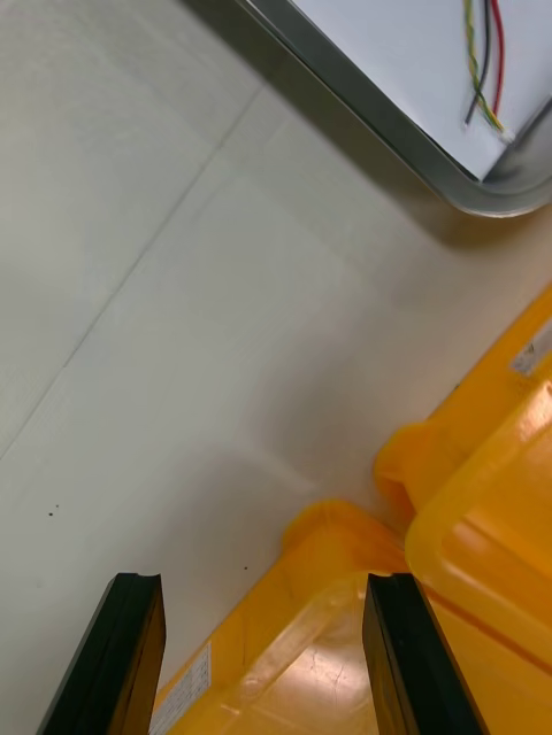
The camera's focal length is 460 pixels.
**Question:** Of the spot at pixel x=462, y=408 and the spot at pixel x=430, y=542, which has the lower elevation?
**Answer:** The spot at pixel x=462, y=408

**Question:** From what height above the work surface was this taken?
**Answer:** 21.5 cm

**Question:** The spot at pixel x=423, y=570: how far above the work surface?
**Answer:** 6.6 cm

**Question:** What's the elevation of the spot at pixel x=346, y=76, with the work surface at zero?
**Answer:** 2.0 cm

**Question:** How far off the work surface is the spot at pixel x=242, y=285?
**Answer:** 0.0 cm

